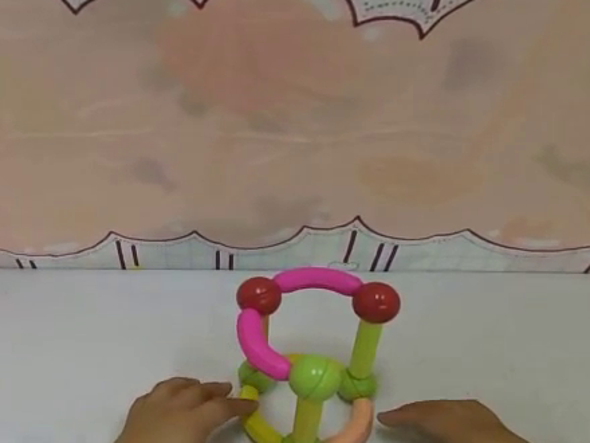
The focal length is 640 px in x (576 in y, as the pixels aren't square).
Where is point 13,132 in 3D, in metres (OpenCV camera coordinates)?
(-0.238, -0.085, 0.521)

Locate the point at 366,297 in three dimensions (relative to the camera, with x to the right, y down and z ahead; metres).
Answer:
(0.052, 0.062, 0.489)

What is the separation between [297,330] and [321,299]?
0.05 meters

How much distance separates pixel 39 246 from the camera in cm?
65.2

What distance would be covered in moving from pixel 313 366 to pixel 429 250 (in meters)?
0.28

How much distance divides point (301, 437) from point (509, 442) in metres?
0.15

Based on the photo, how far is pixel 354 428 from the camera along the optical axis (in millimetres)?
542

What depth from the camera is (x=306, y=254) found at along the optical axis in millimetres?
672

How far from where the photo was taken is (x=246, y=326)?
0.47 m

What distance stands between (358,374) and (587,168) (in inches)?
10.61

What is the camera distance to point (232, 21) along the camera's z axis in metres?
0.46

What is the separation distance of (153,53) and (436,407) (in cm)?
36.3

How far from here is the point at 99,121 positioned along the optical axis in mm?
519

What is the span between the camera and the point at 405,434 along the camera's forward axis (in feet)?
1.82

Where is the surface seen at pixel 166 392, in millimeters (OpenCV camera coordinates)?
(-103, 154, 507)

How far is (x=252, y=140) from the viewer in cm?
54.3

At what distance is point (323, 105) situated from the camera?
0.52m
